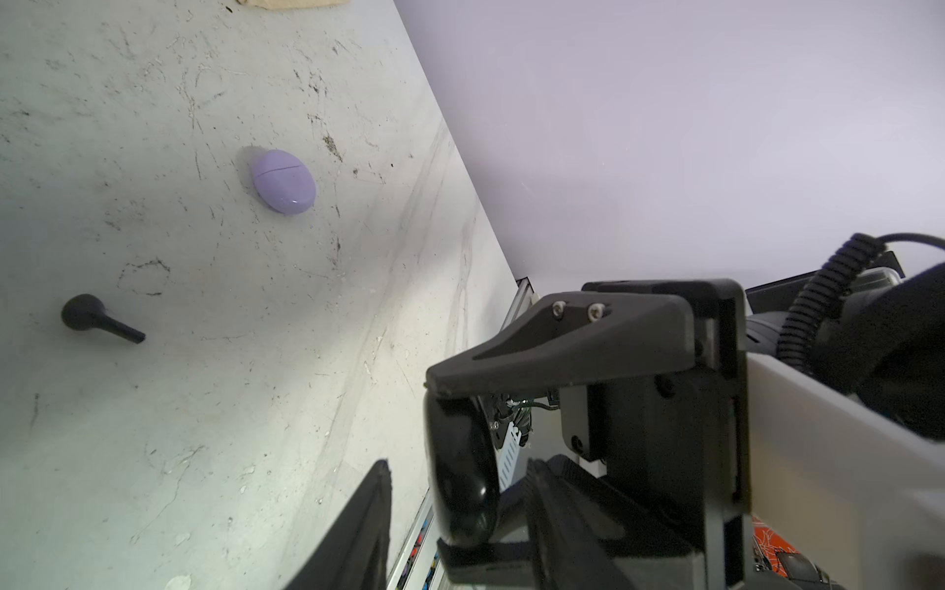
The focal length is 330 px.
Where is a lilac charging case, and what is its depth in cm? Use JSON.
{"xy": [283, 181], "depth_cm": 26.4}
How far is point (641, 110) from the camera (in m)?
0.585
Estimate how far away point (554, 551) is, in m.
0.076
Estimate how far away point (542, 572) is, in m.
0.086
